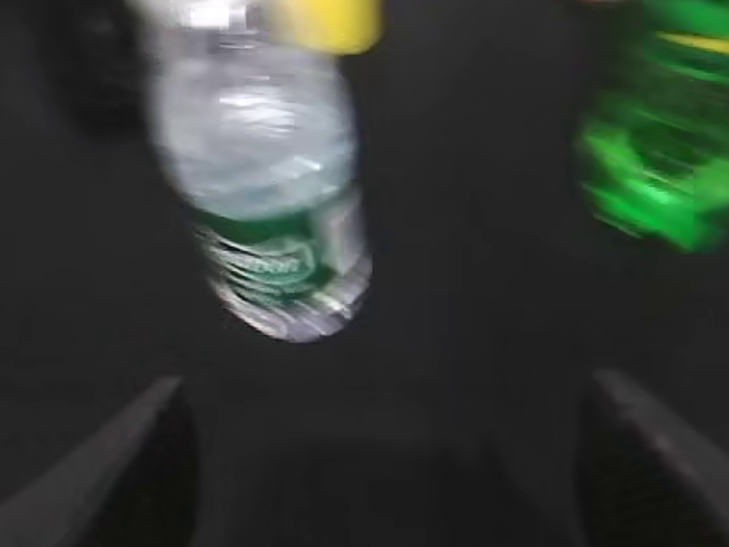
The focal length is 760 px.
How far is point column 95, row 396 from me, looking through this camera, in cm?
28.4 cm.
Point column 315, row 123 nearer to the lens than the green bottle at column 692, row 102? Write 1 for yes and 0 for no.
1
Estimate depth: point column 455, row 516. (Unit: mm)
250 mm.
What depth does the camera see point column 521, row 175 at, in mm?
333 mm.
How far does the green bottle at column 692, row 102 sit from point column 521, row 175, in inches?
3.4 in.
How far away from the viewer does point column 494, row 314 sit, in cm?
29.4 cm.
